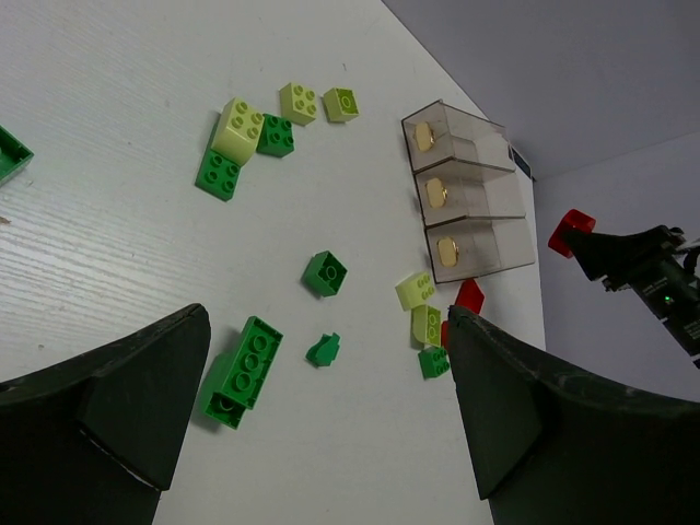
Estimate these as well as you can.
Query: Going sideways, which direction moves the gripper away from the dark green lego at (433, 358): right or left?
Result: left
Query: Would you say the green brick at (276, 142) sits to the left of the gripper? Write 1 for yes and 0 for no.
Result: 1
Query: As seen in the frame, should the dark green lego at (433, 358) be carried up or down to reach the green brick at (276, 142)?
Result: up
